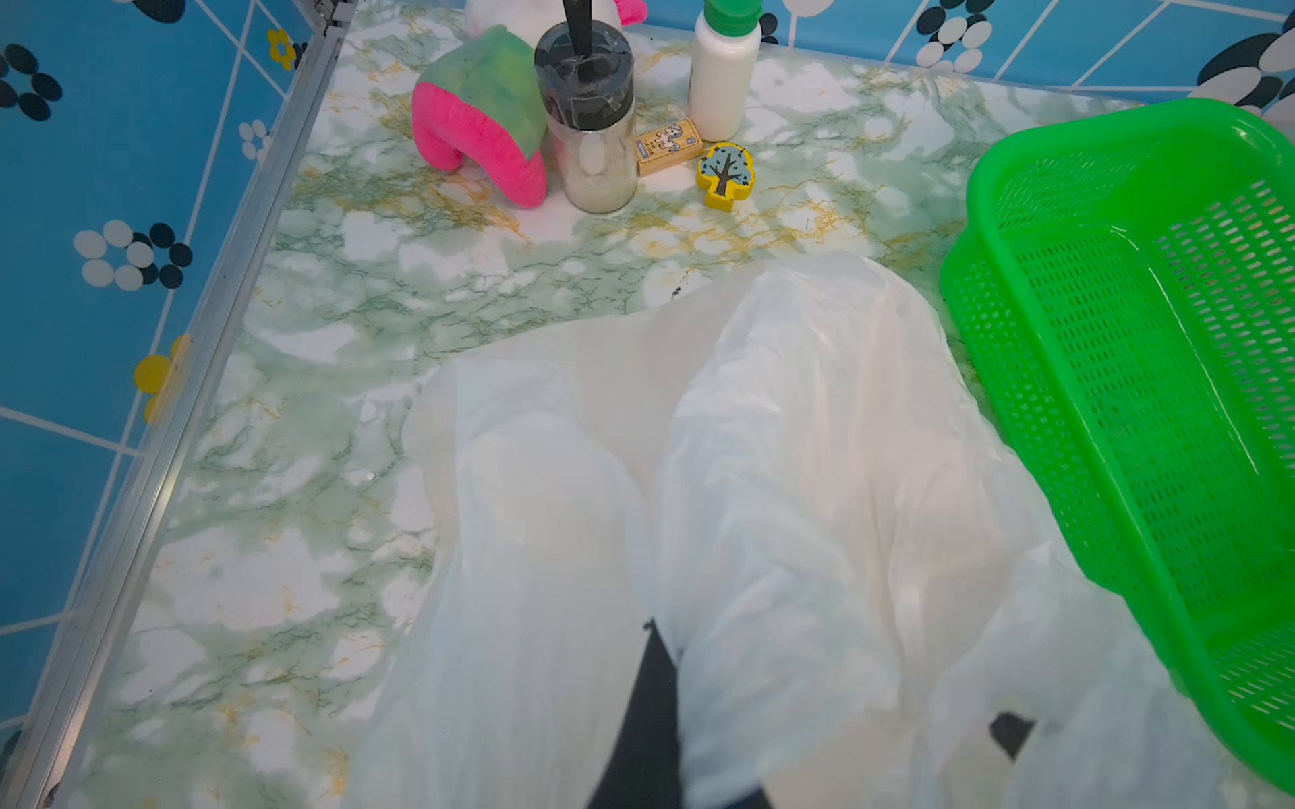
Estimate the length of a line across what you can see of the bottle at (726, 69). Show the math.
Physical size ≈ 4.8 cm
Endpoints: (690, 65), (752, 73)
Size in the image = sqrt((752 - 690)^2 + (73 - 65)^2) = 63 px
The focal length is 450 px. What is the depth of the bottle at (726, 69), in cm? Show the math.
Depth = focal length * physical size / size in the image = 450 * 4.8 / 63 = 34.3 cm
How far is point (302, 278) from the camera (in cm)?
34.8
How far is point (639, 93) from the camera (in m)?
0.419
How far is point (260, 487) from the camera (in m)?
0.307
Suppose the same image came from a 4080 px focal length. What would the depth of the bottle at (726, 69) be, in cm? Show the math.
Depth = focal length * physical size / size in the image = 4080 * 4.8 / 63 = 310.9 cm
